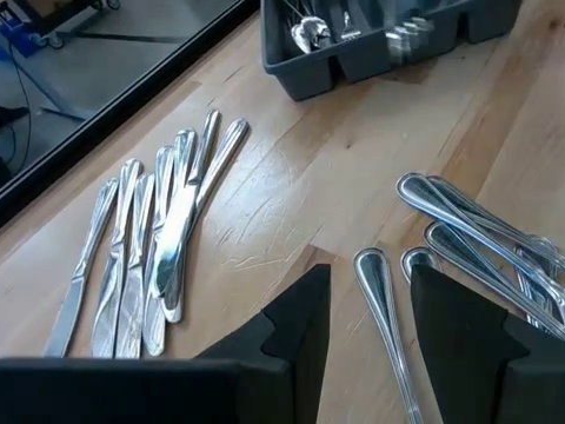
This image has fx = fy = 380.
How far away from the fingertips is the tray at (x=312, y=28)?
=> 0.367 m
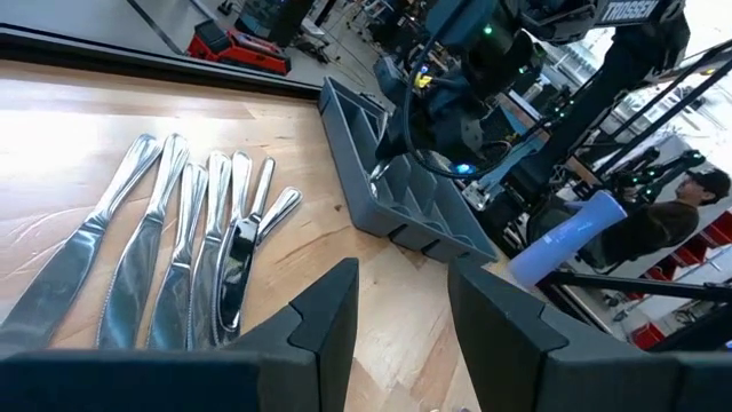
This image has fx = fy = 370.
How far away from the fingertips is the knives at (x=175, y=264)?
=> 0.172 m
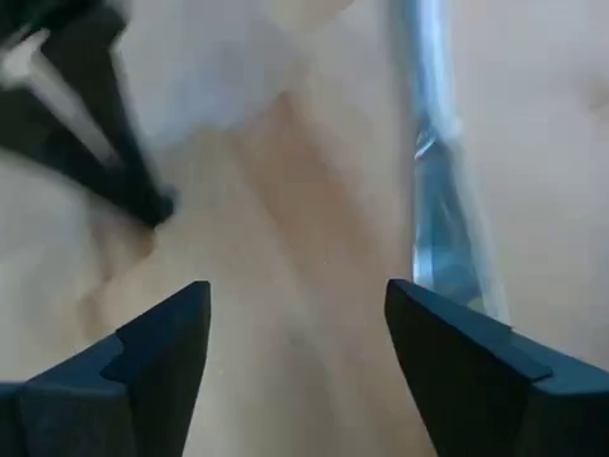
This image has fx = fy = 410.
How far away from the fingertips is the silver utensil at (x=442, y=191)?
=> 0.063 m
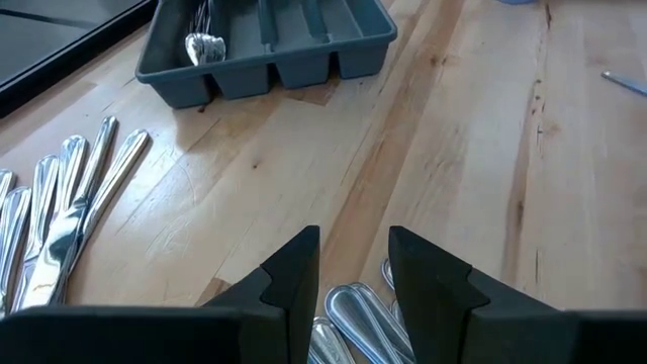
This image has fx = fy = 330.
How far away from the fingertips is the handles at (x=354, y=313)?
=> 0.090 m
